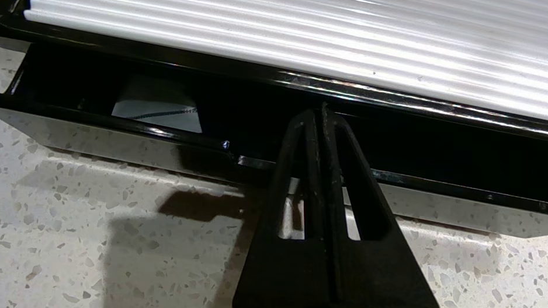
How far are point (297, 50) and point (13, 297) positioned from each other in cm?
14.4

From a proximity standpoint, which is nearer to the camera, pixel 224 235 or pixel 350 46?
pixel 350 46

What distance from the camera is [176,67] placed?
0.384 ft

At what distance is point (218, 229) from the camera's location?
162 mm

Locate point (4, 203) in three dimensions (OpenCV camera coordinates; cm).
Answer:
(-11.2, 2.1, 16.3)

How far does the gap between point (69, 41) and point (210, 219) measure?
0.085 m

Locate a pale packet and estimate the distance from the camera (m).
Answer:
[156,110], 0.150 m

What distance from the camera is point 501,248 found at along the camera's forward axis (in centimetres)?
16.7

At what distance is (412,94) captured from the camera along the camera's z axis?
117 millimetres

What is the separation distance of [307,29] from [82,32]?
7.0cm

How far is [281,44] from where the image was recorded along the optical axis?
0.121m

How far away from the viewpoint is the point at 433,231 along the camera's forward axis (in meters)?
0.168

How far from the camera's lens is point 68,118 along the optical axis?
120 millimetres

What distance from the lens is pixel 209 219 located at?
163 mm

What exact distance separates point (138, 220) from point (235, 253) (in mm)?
43

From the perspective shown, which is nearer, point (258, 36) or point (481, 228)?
point (258, 36)

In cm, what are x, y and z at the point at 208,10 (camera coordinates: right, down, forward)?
(-2.1, -4.7, 12.4)
